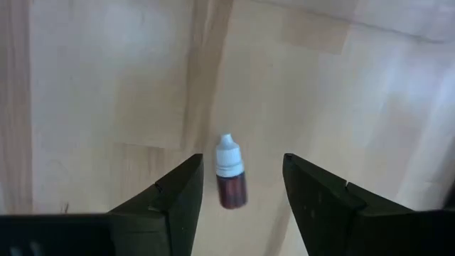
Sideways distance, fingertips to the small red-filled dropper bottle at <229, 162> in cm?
left 0.8 centimeters

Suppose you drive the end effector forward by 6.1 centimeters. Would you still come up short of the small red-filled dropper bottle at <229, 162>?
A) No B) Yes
A)

